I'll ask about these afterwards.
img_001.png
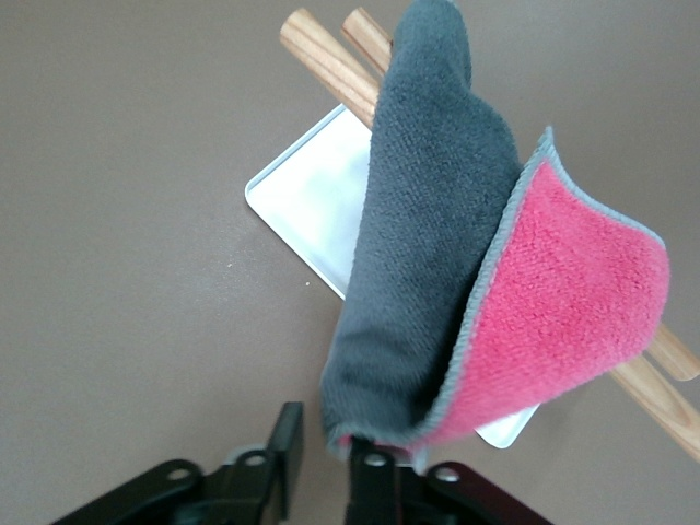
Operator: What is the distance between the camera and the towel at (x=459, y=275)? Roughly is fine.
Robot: The depth is 5 inches.
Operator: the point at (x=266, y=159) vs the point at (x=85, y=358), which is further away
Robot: The point at (x=266, y=159), by depth.
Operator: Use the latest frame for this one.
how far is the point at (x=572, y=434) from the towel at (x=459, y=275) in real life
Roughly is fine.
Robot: ~9 inches
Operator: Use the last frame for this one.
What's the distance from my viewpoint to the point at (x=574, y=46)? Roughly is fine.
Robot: Depth: 13 inches.
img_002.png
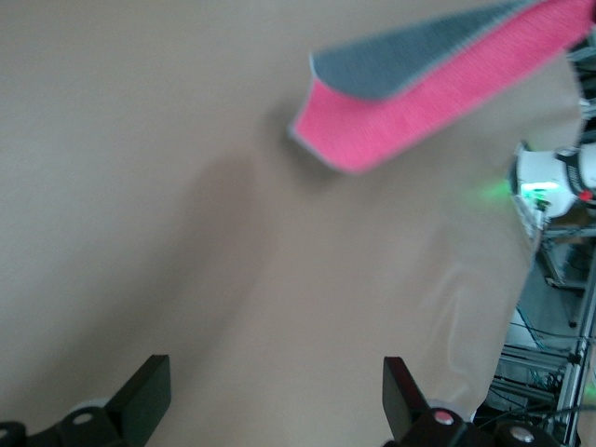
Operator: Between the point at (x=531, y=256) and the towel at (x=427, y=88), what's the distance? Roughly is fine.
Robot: Estimated: 35 inches.
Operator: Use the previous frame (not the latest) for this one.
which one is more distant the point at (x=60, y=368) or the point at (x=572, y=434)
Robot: The point at (x=572, y=434), by depth.
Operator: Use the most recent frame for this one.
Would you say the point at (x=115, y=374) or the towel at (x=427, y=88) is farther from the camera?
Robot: The point at (x=115, y=374) sits farther back.
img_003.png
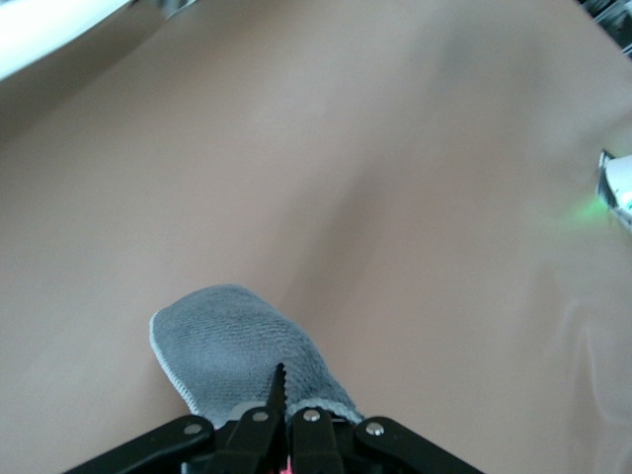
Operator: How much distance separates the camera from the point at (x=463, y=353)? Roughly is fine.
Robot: Approximately 23 inches.
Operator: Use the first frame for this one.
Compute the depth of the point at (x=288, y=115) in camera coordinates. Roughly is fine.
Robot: It's 11 inches away.
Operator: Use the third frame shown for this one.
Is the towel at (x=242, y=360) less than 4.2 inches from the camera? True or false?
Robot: False
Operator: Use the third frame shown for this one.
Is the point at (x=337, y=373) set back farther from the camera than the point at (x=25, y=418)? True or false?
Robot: True
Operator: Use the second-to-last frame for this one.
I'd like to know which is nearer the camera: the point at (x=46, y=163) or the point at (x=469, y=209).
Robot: The point at (x=46, y=163) is nearer the lens.
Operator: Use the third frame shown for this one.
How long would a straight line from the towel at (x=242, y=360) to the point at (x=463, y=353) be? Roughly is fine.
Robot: The distance is about 19 inches.
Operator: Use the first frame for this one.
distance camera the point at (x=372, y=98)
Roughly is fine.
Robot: I'd estimate 6 inches.
